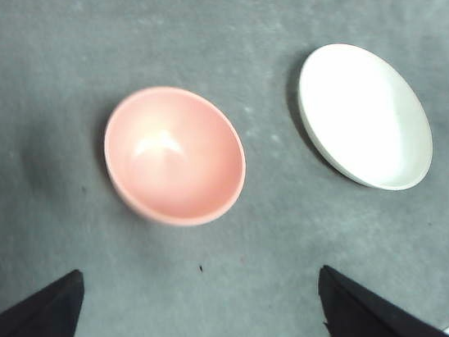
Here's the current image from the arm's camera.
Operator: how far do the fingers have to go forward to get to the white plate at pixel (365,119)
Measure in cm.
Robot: 38.5 centimetres
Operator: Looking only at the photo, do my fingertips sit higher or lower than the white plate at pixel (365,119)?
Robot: lower
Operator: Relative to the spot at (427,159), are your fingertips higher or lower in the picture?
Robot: lower
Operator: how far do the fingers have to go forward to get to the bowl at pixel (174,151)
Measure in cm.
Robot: 24.0 centimetres
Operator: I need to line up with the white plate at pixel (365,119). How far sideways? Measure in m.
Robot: right: 0.211 metres
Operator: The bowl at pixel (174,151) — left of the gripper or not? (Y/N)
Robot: Y
